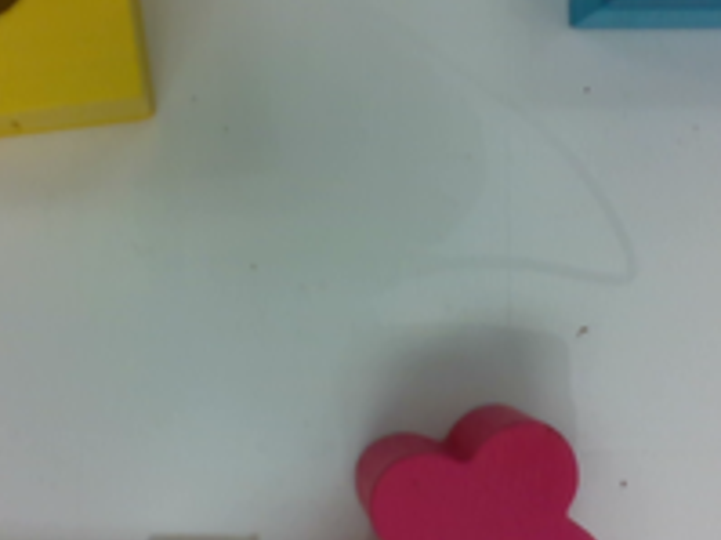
The scene depth at the spot at (632, 204) is 24 centimeters.
In this image, the depth of the spot at (451, 88) is roughly 23 centimeters.
The estimated distance from the spot at (451, 88) to the spot at (632, 204) is 5 centimeters.
Relative to the camera, the spot at (237, 480) sits at a depth of 23 centimeters.
The picture puts the spot at (505, 476) at a depth of 21 centimeters.
The direct distance between the spot at (135, 92) and the spot at (690, 63) works out to 12 centimeters.
In this image, the depth of the spot at (690, 63) is roughly 24 centimeters.
The spot at (135, 92) sits 20 centimeters from the camera.
